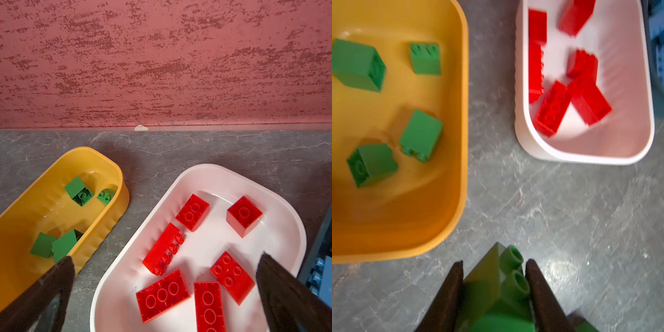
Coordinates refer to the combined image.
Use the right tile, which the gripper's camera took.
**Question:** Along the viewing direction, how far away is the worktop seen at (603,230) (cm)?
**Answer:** 26.4cm

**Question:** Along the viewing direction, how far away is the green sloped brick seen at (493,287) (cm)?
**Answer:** 7.0cm

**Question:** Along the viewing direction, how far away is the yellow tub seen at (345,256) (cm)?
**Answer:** 13.5cm

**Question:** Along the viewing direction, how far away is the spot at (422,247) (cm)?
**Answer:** 14.8cm

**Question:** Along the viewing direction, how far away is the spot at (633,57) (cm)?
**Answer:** 24.8cm

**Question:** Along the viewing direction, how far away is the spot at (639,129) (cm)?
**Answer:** 23.2cm

